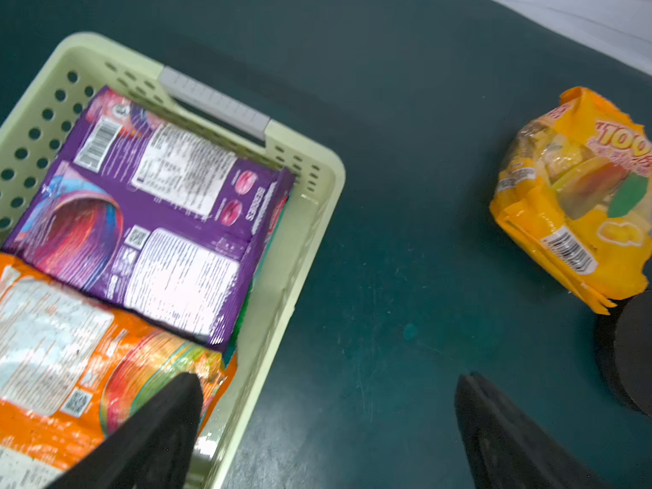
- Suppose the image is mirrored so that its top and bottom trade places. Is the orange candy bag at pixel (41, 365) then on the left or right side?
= left
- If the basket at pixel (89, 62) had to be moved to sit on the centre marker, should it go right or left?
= right
